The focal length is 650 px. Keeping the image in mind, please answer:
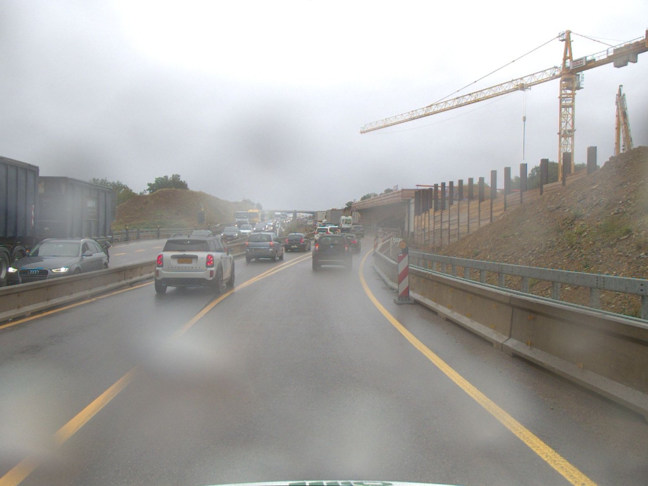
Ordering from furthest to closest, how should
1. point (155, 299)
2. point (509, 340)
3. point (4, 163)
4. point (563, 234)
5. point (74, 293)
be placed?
1. point (563, 234)
2. point (4, 163)
3. point (155, 299)
4. point (74, 293)
5. point (509, 340)

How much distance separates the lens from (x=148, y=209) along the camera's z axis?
17.0m

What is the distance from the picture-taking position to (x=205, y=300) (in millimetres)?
16994

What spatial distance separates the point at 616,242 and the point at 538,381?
11.7 meters

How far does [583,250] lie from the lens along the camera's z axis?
18.8m

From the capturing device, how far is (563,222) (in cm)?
2353

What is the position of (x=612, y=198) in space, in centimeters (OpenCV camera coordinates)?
(959, -142, 2205)

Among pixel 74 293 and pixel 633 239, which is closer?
pixel 74 293

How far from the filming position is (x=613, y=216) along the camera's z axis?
1889 cm

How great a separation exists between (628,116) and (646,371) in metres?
63.9

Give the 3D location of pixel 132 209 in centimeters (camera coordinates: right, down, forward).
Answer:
(-495, -82, 1674)

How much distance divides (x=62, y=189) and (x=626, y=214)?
20526 mm

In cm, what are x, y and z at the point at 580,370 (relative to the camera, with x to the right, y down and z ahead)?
(280, 133, 723)

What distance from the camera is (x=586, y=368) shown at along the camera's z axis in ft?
23.4

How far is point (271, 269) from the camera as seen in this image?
30211 millimetres

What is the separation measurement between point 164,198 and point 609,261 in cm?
1147

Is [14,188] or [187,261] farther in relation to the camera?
[14,188]

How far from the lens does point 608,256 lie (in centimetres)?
1703

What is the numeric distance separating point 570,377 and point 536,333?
2.56m

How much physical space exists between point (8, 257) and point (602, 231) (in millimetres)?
16804

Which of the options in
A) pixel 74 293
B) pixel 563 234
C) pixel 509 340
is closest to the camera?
pixel 509 340

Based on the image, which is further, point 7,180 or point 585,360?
point 7,180

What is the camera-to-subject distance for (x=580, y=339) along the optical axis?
7.38 m
